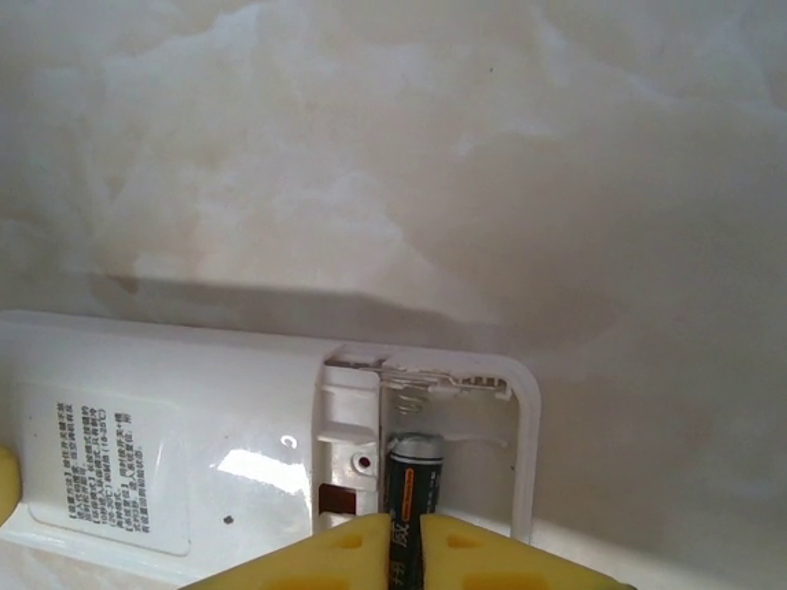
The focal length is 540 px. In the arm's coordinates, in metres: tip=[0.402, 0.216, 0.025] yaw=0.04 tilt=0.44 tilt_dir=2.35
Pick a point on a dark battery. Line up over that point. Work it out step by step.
Dark battery: pixel (412, 474)
Going straight down, the gripper lands at: (427, 504)
Offset right in the picture ≈ 0.000 m
Offset up in the picture ≈ 0.010 m
Picture right, in the arm's axes = (cos(yaw), sin(yaw)) = (cos(0.04), sin(0.04)) = (0.999, 0.040)
Picture up, in the arm's axes = (-sin(yaw), cos(yaw)) = (-0.040, 0.999)
Move = offset right × picture right + offset up × picture up = 0.000 × (0.999, 0.040) + 0.010 × (-0.040, 0.999) = (0.000, 0.010) m
Target = tip + move = (0.402, 0.216) + (0.000, 0.010) = (0.402, 0.226) m
Distance to move = √(0.000² + 0.010²) = 0.010 m
Lined up to begin with (within 0.02 m)? 0.010 < 0.02, so yes
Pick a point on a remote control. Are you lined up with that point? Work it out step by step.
Remote control: pixel (169, 439)
Going straight down, the gripper lands at: (427, 504)
Offset right in the picture ≈ -0.044 m
Offset up in the picture ≈ 0.015 m
Picture right, in the arm's axes = (cos(yaw), sin(yaw)) = (cos(0.04), sin(0.04)) = (0.999, 0.040)
Picture up, in the arm's axes = (-sin(yaw), cos(yaw)) = (-0.040, 0.999)
Move = offset right × picture right + offset up × picture up = -0.044 × (0.999, 0.040) + 0.015 × (-0.040, 0.999) = (-0.045, 0.013) m
Target = tip + move = (0.402, 0.216) + (-0.045, 0.013) = (0.357, 0.229) m
Distance to move = √((-0.045)² + 0.013²) = 0.047 m
Lined up (within 0.02 m)? 0.047 ≥ 0.02, so no
